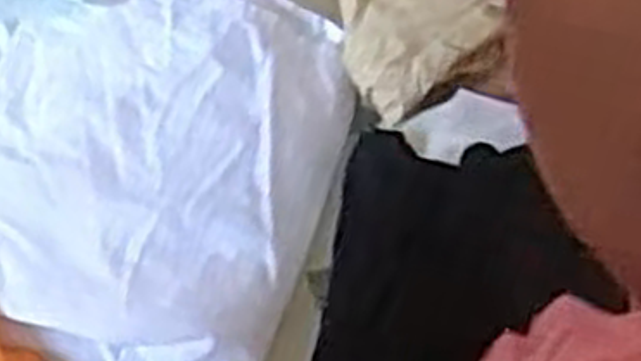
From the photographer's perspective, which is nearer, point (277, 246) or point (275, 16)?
point (277, 246)

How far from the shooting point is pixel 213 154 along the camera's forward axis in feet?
1.982

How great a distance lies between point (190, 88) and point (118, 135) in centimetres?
4.1

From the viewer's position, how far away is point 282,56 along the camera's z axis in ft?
2.106

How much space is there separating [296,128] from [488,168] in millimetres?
92

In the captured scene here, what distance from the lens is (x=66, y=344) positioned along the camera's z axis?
22.32 inches

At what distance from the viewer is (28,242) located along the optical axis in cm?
57.6

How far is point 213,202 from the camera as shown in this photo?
0.592 metres

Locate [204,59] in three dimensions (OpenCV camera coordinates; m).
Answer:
(-0.055, -0.058, 0.629)

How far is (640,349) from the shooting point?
240 mm

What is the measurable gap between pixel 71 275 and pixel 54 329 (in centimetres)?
2.4

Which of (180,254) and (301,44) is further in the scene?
(301,44)

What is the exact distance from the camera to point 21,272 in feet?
1.869

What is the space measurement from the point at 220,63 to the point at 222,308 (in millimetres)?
127

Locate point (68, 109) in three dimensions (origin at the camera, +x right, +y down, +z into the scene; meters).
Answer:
(-0.118, -0.033, 0.616)

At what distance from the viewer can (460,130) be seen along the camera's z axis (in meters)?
0.596

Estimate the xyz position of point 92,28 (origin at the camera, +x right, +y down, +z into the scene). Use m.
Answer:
(-0.112, -0.074, 0.642)

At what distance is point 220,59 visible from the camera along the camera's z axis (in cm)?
63.0

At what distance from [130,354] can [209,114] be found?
0.121m

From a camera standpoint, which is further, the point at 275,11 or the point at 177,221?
the point at 275,11

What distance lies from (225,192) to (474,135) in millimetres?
115
